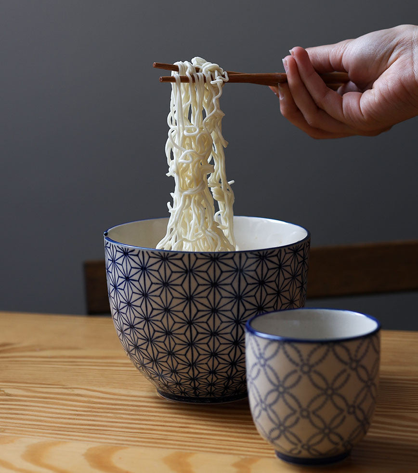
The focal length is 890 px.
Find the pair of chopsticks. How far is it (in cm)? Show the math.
Location: (259, 78)
Opposite edges: (152, 66), (347, 81)
Apparent span = √((347 - 152)² + (81 - 66)²) = 196 px
Real span ≈ 15.7 cm
Distance = focal length · real span / apparent span = 890 · 15.7 / 196 = 71.3 cm
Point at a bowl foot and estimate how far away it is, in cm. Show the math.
Location: (202, 399)
Opposite edges: (157, 393), (246, 397)
Apparent span = √((246 - 157)² + (397 - 393)²) = 89 px
Real span ≈ 6.2 cm
Distance = focal length · real span / apparent span = 890 · 6.2 / 89 = 62.0 cm
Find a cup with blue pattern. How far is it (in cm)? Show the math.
Location: (312, 381)
Opposite edges: (312, 308), (312, 463)
Apparent span = 463 - 308 = 155 px
Real span ≈ 8.7 cm
Distance = focal length · real span / apparent span = 890 · 8.7 / 155 = 50.0 cm
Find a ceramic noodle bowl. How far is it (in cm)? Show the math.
Location: (200, 302)
Opposite edges: (122, 342), (308, 247)
Apparent span = √((308 - 122)² + (342 - 247)²) = 209 px
Real span ≈ 13.7 cm
Distance = focal length · real span / apparent span = 890 · 13.7 / 209 = 58.3 cm
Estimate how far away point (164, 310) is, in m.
0.58
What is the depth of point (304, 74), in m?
0.76
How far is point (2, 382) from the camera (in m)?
0.66
